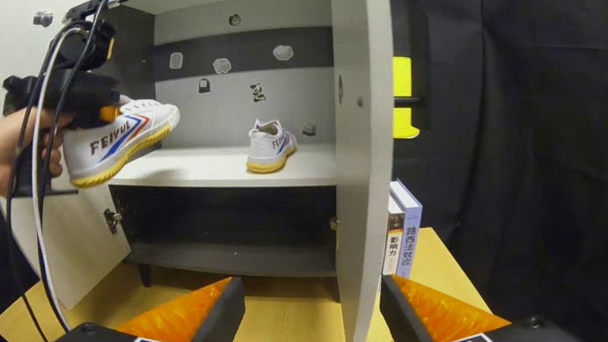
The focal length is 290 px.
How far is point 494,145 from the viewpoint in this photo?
852 mm

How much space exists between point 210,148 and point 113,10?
47.5 centimetres

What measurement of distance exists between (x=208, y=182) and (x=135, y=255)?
298 millimetres

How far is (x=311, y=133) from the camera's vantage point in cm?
70.1

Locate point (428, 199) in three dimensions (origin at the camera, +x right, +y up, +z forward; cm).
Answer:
(46.2, -12.4, 97.6)

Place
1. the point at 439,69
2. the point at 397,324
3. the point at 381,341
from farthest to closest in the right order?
the point at 439,69 → the point at 381,341 → the point at 397,324

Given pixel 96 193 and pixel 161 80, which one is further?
pixel 161 80

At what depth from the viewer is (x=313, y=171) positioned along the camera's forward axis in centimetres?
49.1

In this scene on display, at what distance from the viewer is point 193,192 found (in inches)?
31.04

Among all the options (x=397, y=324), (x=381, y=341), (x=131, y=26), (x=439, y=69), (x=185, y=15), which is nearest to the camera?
(x=397, y=324)

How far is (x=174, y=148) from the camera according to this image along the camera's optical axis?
2.371ft

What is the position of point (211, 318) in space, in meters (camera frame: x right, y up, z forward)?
(-0.040, -0.073, 0.102)

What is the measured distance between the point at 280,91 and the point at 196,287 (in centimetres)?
59.3

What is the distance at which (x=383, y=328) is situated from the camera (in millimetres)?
468

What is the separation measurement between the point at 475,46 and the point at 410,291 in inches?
42.56

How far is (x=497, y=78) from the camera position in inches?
30.89

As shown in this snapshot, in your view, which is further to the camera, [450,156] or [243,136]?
[450,156]

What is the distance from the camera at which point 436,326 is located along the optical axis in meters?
0.086

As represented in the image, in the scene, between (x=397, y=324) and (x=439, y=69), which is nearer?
(x=397, y=324)

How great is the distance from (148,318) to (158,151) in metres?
0.698

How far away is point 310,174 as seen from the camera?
0.470 metres

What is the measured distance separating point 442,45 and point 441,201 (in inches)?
26.08

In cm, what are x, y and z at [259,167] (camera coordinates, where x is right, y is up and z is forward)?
(-7.7, 0.6, 47.9)
